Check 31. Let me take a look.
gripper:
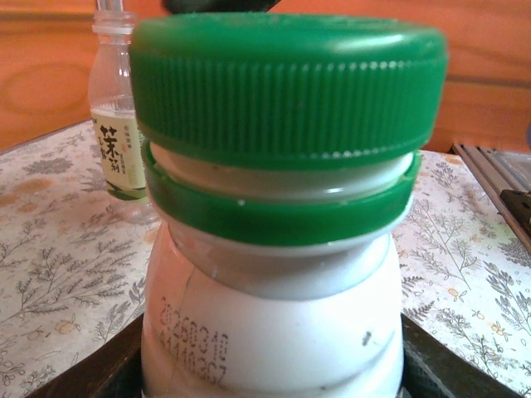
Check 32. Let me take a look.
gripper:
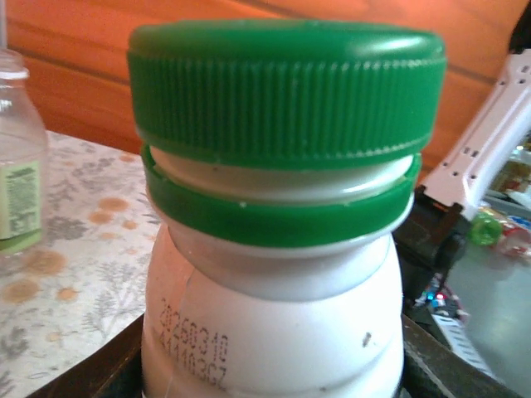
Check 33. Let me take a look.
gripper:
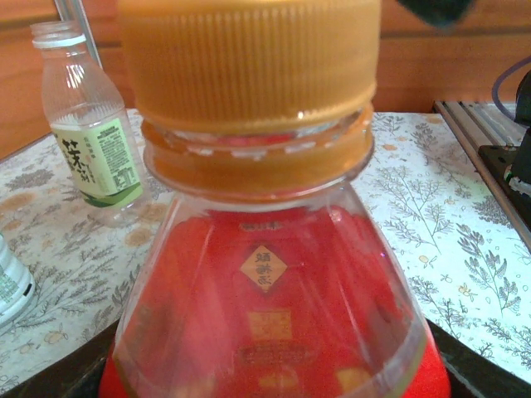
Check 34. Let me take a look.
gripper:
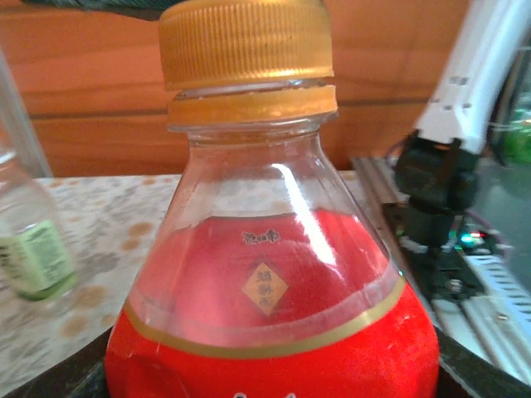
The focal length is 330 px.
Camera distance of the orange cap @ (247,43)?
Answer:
Approx. 6.2 cm.
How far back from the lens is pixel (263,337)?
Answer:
Approx. 6.0 cm.
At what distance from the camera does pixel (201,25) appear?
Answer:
Approx. 6.2 cm.
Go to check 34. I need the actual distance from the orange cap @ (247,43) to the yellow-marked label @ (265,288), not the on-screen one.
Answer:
Approx. 4.7 cm.
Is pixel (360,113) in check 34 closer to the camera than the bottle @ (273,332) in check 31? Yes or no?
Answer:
No.
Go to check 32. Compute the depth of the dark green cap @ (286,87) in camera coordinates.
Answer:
Approx. 4.2 cm.
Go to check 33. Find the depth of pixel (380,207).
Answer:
Approx. 36.2 cm.
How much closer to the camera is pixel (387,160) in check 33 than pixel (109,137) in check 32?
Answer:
22.8 cm.
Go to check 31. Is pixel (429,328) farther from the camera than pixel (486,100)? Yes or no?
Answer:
No.
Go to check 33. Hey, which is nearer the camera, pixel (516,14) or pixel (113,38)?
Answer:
Pixel (516,14).
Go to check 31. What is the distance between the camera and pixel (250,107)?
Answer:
Approx. 4.3 cm.
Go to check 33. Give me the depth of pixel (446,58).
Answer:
Approx. 57.9 cm.
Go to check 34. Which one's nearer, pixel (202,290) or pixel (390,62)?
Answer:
Pixel (202,290).
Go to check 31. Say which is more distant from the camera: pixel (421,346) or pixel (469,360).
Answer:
Pixel (469,360).
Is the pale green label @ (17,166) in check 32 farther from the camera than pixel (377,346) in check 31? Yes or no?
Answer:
Yes.
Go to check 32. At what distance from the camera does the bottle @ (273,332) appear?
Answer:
Approx. 5.5 cm.
